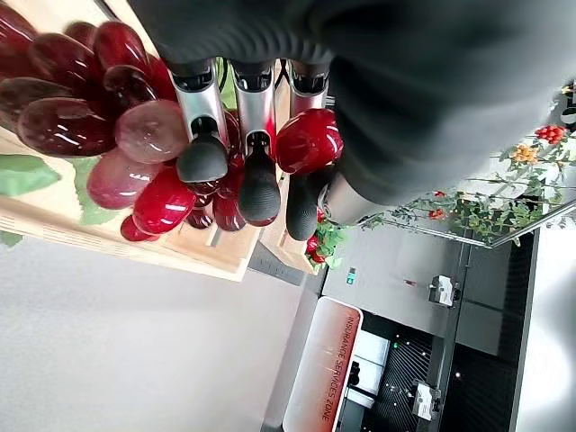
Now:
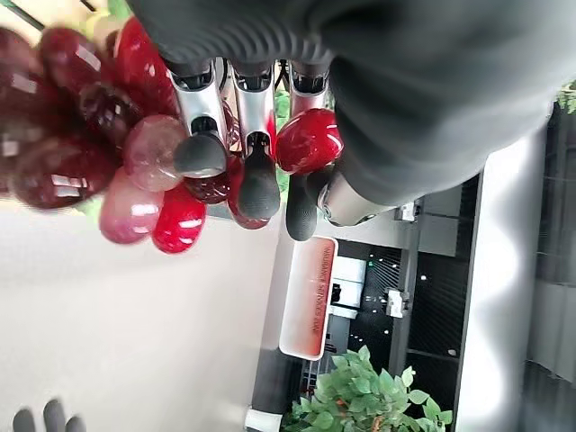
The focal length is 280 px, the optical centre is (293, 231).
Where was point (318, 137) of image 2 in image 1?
moved
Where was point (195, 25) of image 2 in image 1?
on the gripper
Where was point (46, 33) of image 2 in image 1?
moved
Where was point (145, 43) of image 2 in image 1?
hidden
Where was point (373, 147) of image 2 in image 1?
on the gripper
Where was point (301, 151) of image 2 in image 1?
moved
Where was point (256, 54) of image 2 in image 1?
on the gripper
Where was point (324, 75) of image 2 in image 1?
on the gripper
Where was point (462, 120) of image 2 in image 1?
on the gripper
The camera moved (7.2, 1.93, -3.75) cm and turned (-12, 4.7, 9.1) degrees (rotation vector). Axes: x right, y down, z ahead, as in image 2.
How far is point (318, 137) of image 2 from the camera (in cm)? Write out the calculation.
Same point in image 1: it moved, so can't triangulate
Depth by eye ≈ 11.6 cm
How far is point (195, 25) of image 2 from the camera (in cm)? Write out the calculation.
Same point in image 1: it moves with the camera, so can't triangulate
Depth by eye ≈ 6.3 cm
